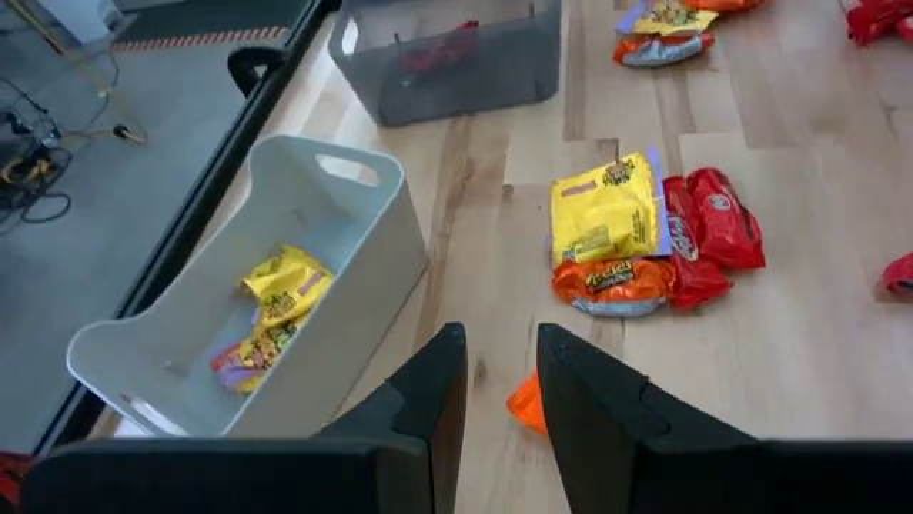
Suppose someone pokes the orange pack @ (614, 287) so it slides right in the picture; does it go toward the centre or away from the centre of the frame?

away from the centre

To get the orange pack more centred, should the arm rotate the camera a bit right?

yes

